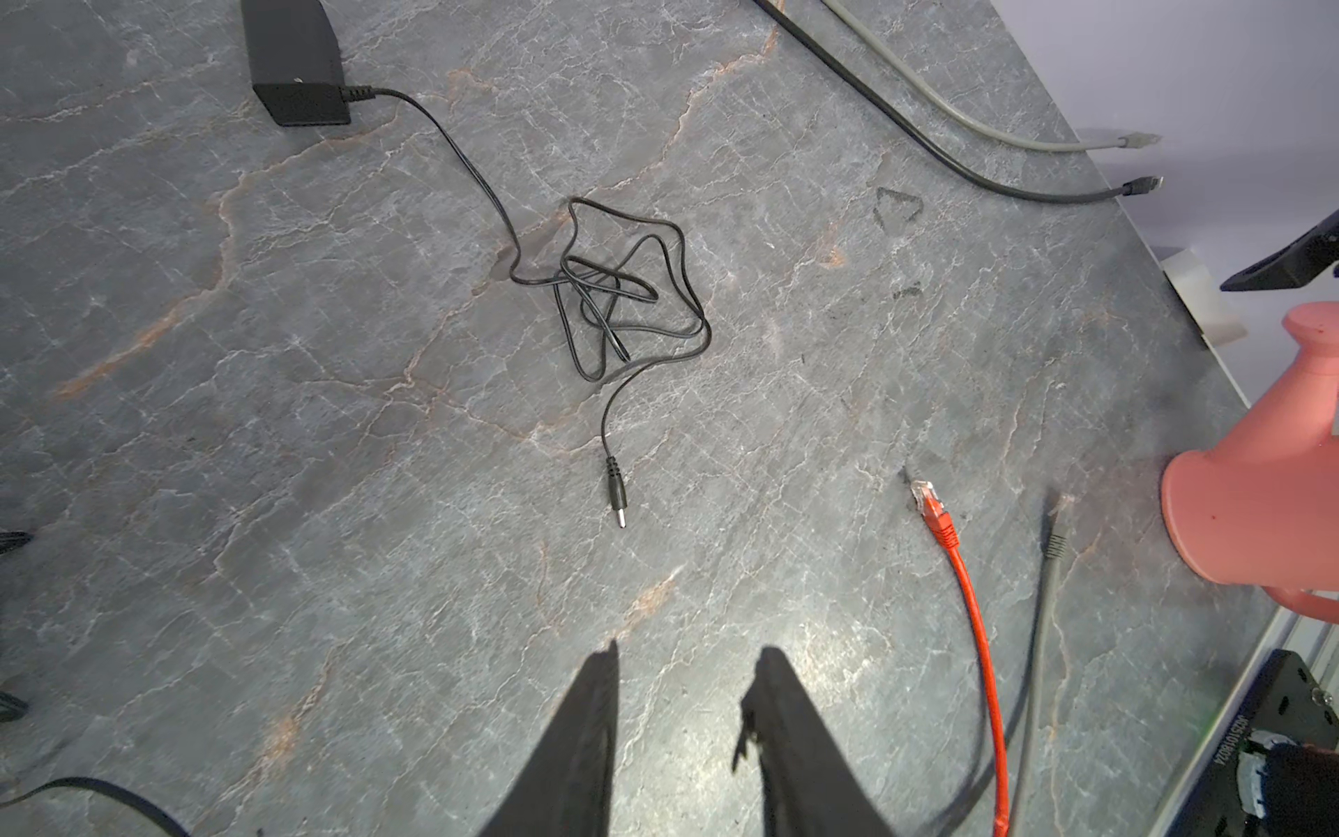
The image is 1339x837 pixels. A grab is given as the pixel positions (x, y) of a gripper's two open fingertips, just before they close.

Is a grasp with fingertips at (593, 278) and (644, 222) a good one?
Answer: No

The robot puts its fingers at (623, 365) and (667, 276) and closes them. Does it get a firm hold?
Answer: No

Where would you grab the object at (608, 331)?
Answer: [[570, 335], [619, 246]]

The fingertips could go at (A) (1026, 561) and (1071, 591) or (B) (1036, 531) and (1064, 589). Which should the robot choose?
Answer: A

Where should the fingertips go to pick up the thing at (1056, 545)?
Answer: [[1024, 525], [1080, 562]]

